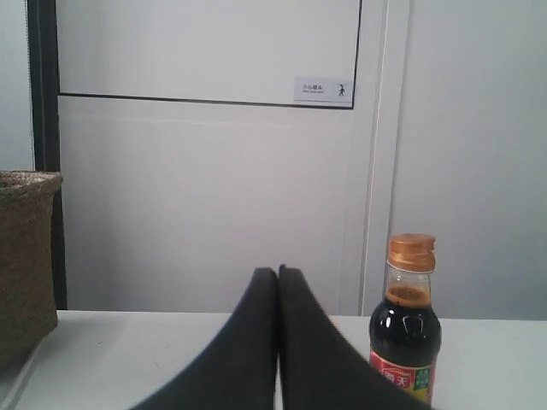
(1) Estimate the real-world distance between point (33, 362) and point (298, 21).
Solution: Best guess: 90.3 cm.
(2) Does the camera see point (43, 193) from a shorter distance than point (298, 21)?
Solution: Yes.
(3) Tell me the distance from the camera to point (400, 193).
Solution: It's about 112.7 cm away.
